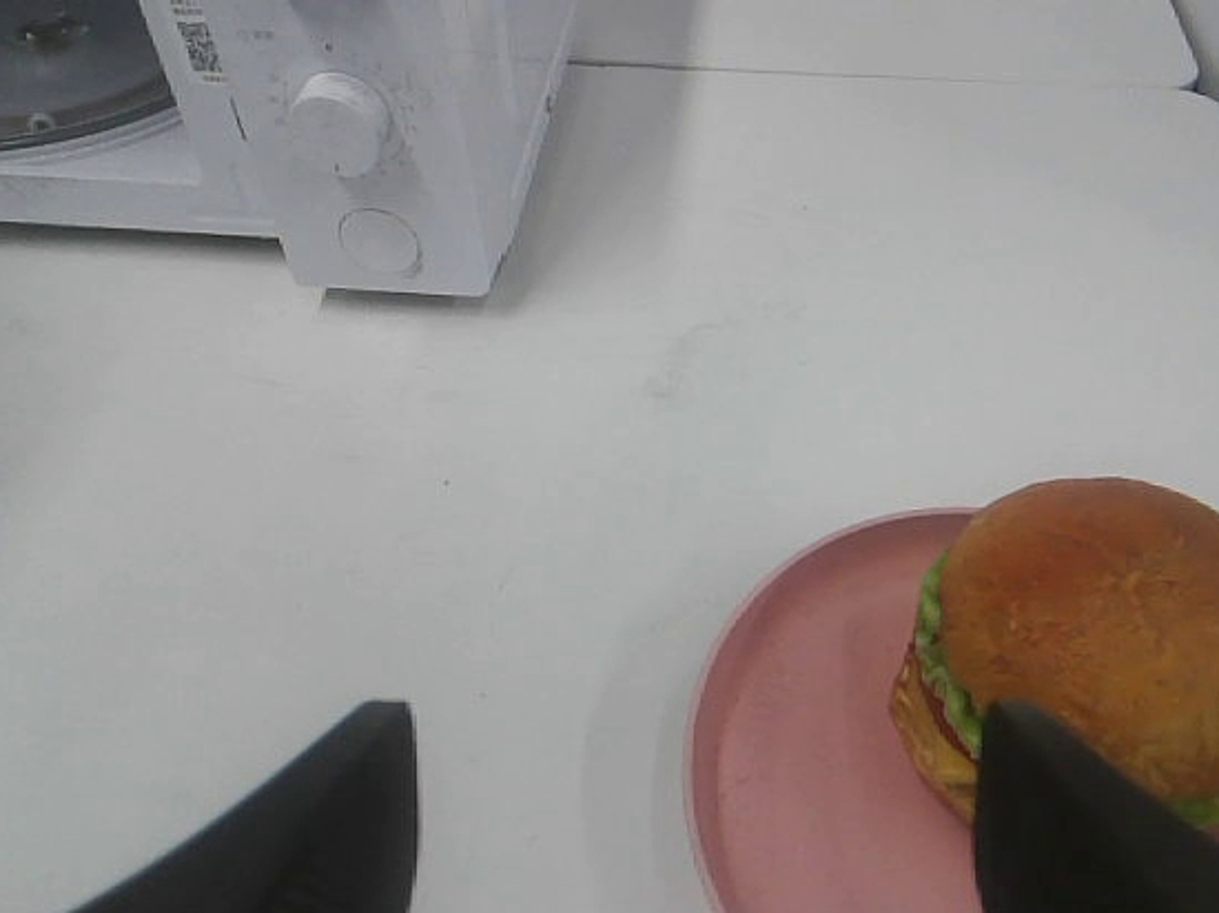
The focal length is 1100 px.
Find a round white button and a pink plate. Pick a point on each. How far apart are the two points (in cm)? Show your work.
Round white button: at (337, 116), depth: about 43.2 cm
Pink plate: at (836, 865), depth: about 34.4 cm
Offset in the image plane: about 31.8 cm
Depth offset = 43.2 - 34.4 = 8.8 cm
Total distance = sqrt(offset in the image plane^2 + depth offset^2) = sqrt(31.8^2 + 8.8^2) = 33.0 cm
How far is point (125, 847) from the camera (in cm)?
35.3
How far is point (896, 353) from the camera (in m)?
0.514
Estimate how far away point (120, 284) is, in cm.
54.1
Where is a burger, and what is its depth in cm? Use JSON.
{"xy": [1111, 603], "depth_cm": 29.0}
